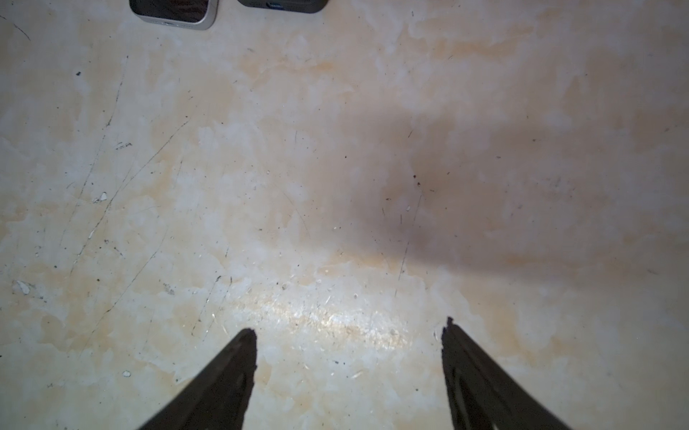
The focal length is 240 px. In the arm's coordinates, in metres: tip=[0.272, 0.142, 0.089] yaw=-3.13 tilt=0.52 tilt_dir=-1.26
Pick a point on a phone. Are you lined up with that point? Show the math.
Phone: at (195, 20)
Where the gripper would land: (364, 289)
Error right in the image: about -0.122 m
Error up in the image: about 0.183 m
Image right, in the arm's axes = (cos(yaw), sin(yaw)) = (cos(-3.13), sin(-3.13)) = (-1.000, -0.012)
Image up, in the arm's axes = (-sin(yaw), cos(yaw)) = (0.012, -1.000)
Move = error right * image right + error up * image up = -0.122 * (-1.000, -0.012) + 0.183 * (0.012, -1.000) = (0.124, -0.182) m
New position = tip + move = (0.272, 0.142) + (0.124, -0.182) = (0.396, -0.040) m
Distance to move = sqrt(0.124^2 + (-0.182)^2) = 0.220 m
Lined up (within 0.02 m)? 0.220 >= 0.02, so no
